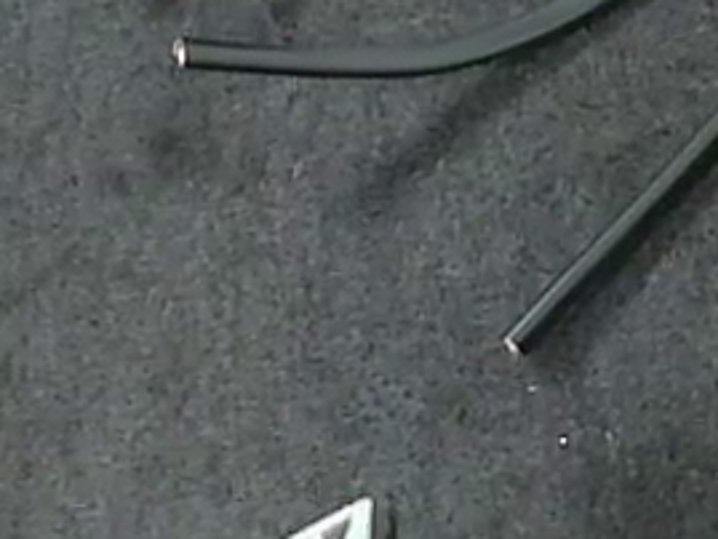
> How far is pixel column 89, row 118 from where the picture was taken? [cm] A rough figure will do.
Approx. 26 cm.
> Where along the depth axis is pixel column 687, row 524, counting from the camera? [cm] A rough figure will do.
Approx. 18 cm.
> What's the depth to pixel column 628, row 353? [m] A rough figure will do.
Approx. 0.20 m.
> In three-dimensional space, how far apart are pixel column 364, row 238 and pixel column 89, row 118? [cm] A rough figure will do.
Approx. 7 cm.
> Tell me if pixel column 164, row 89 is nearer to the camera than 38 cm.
Yes.
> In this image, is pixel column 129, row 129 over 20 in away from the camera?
No.
